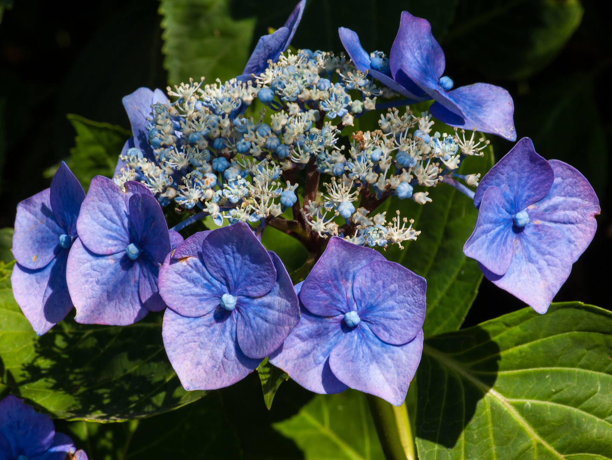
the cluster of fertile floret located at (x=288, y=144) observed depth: 18 centimeters
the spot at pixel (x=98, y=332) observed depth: 21 centimeters
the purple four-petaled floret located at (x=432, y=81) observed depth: 19 centimeters
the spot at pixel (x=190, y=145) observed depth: 19 centimeters
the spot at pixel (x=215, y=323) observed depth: 17 centimeters
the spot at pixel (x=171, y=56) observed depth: 27 centimeters
